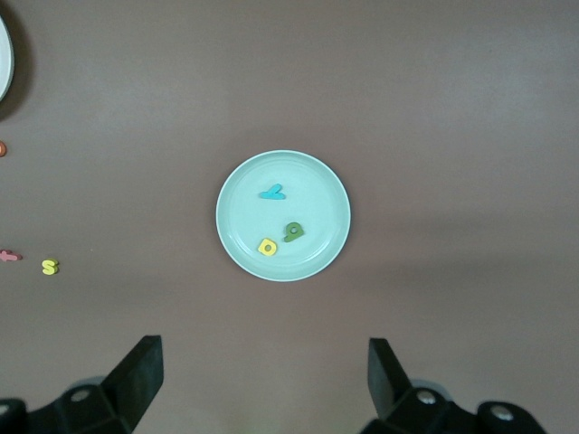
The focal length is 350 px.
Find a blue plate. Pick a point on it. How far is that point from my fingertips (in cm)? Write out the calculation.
Where the fingertips would meet: at (268, 345), depth ≈ 16.4 cm
Blue plate: at (282, 216), depth ≈ 53.7 cm
Ahead = object depth − fingertip depth = 53.7 − 16.4 = 37.3 cm
Right of the fingertips ≈ -0.3 cm
Down from the fingertips ≈ -6.3 cm
Straight-line distance = √(ahead² + right² + down²) = √(37.3² + (-0.3)² + (-6.3)²) = 37.8 cm
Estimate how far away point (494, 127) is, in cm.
51.4
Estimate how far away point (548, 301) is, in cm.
56.8
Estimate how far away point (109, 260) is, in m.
0.56
